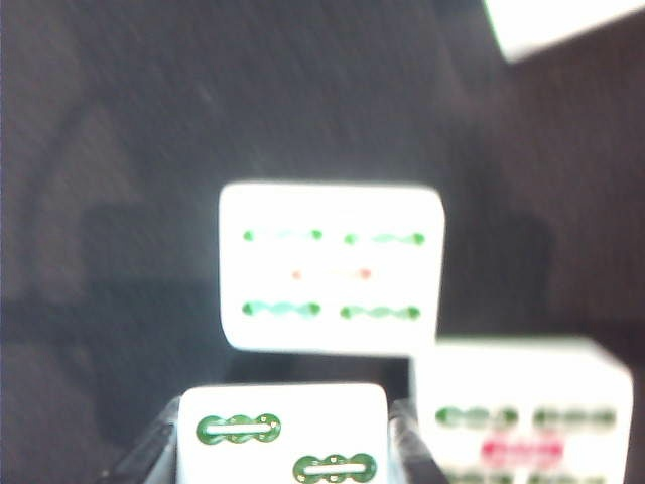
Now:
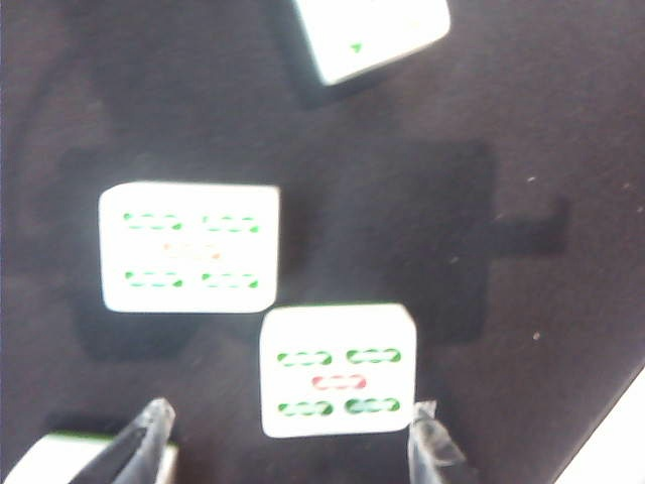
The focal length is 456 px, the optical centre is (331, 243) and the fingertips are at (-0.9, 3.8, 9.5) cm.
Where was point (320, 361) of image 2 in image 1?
[498, 420]
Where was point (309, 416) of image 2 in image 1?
out of view
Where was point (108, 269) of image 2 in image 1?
[226, 294]
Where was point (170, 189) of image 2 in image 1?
[307, 188]
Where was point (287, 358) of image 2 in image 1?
[453, 415]
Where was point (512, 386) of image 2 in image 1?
out of view
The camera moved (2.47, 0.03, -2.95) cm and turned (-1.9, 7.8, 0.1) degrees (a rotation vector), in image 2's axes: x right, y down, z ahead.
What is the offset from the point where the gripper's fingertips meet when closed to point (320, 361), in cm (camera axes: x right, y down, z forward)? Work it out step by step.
In image 1: (498, 420)
Lens distortion: small
With the camera's turn undone = (498, 420) rotated by (1.9, -7.8, -0.1) degrees = (429, 396)
Parallax in x = 429 − 320 = 109 px
Pixels from centre = 429 − 331 = 98 px
Depth = (focal length × move right − pixels from centre × move ahead) / parallax = (456 × 2.47 − 98 × (-2.95)) / 109 = (1126.32 − (-289.1)) / 109 = 1415.42 / 109 = 13.0 cm
Right of the camera = (x − centre x) × depth / focal length = (320 − 331) × 13.0 / 456 = -0.3 cm
Down from the camera = (y − centre y) × depth / focal length = (361 − 243) × 13.0 / 456 = 3.4 cm
Offset = (right, down, depth) − fingertips = (-0.3, 3.4, 13.0) − (-0.9, 3.8, 9.5) = (0.6, -0.4, 3.5) cm
Between the fingers? no
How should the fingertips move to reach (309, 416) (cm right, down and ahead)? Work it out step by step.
In image 1: out of view, so can't triangulate
Estimated depth ≈ 13.4 cm
Right of the camera = (x − centre x) × depth / focal length = (309 − 331) × 13.4 / 456 = -0.6 cm
Down from the camera = (y − centre y) × depth / focal length = (416 − 243) × 13.4 / 456 = 5.1 cm
Offset = (right, down, depth) − fingertips = (-0.6, 5.1, 13.4) − (-0.9, 3.8, 9.5) = (0.3, 1.3, 3.9) cm
Between the fingers? no
